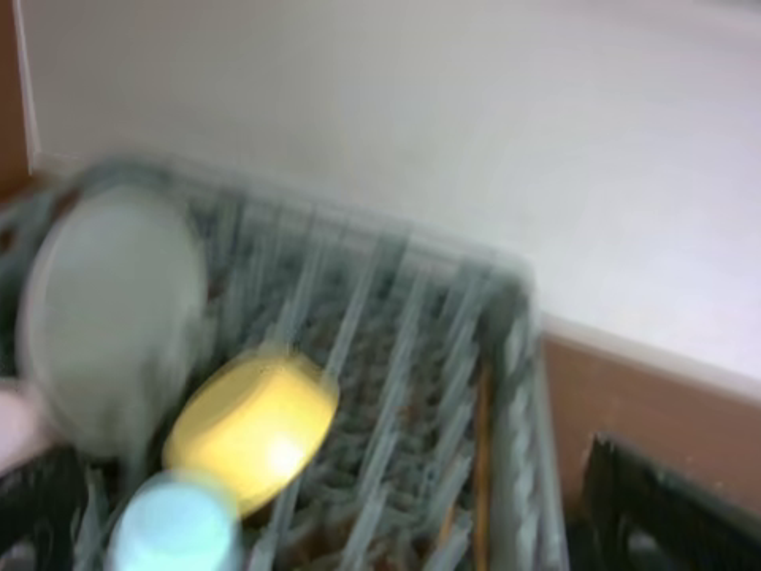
Is the blurred blue cup on the left or right of the gripper as seen in the photo? left
If the gripper moves 56 millimetres in the direction it points, is it still short of the blurred blue cup, or not? yes
